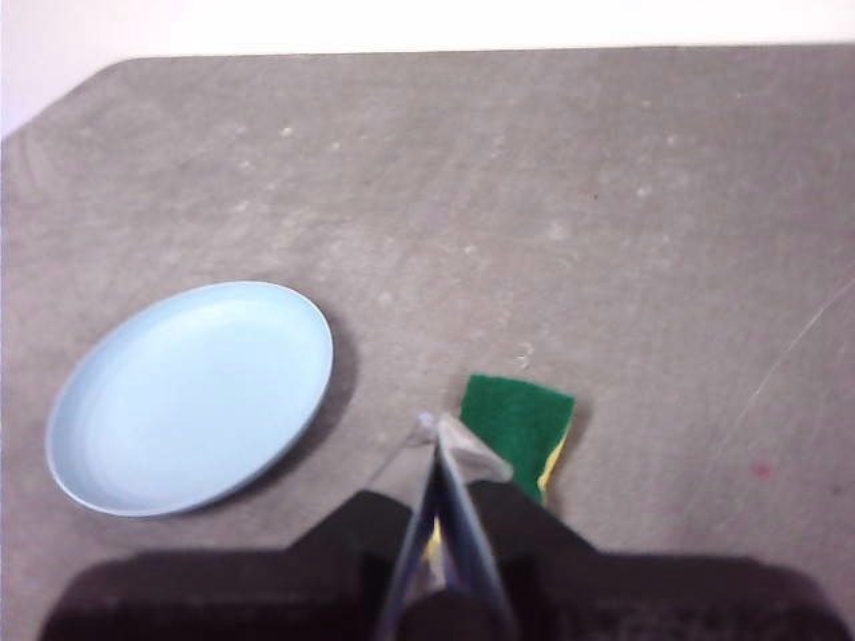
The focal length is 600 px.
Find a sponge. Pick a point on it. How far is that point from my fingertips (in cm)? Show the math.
Where the fingertips would meet: at (437, 434), depth ~ 13.4 cm
Sponge: at (519, 418), depth ~ 35.3 cm
Ahead = object depth - fingertip depth = 35.3 - 13.4 = 21.9 cm
Right of the fingertips ~ 4.7 cm
Down from the fingertips ~ 3.3 cm
Distance = sqrt(ahead**2 + right**2 + down**2) = sqrt(21.9**2 + 4.7**2 + 3.3**2) = 22.6 cm
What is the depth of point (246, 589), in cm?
5.3
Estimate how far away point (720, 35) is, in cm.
68.2
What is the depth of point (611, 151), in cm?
58.1
